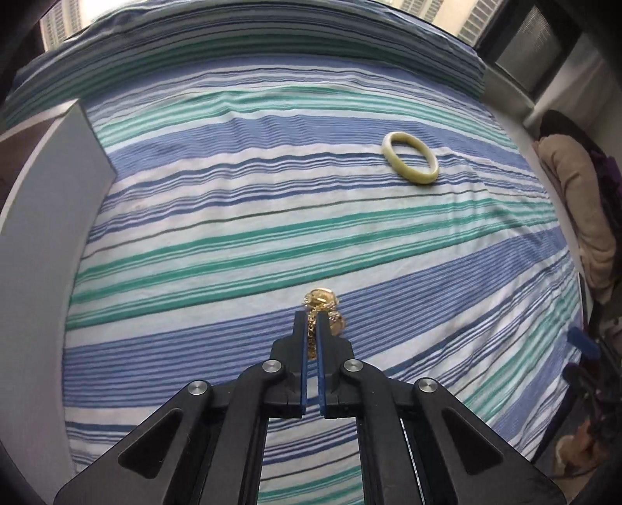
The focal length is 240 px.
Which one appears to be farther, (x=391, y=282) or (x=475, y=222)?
(x=475, y=222)

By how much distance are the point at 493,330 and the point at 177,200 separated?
33.1 centimetres

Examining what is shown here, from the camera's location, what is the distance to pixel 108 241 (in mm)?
149

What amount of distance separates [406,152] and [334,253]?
0.168m

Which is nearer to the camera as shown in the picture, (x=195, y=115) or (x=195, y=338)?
(x=195, y=338)

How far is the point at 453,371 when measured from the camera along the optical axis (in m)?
0.168

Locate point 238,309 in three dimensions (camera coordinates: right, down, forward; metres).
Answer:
(-0.048, 0.036, 0.157)

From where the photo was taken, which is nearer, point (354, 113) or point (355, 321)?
point (355, 321)

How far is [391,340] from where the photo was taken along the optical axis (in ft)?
0.555

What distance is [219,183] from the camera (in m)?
0.187

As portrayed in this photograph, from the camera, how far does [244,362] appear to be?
14.6 centimetres

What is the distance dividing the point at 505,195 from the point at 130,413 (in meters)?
0.527

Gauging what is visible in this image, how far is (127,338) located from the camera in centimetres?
13.1

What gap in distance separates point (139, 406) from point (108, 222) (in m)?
0.153

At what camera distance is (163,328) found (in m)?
0.140

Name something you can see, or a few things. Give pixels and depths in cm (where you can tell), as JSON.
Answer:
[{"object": "pale green bangle", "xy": [410, 162]}, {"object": "beige cushion", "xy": [575, 202]}, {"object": "gold chain jewelry", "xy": [321, 302]}, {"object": "grey open box", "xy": [47, 187]}, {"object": "striped bedsheet", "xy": [233, 241], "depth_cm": 17.3}]

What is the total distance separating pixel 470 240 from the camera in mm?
223

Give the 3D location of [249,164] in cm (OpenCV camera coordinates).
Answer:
(-5.2, -8.3, 19.8)
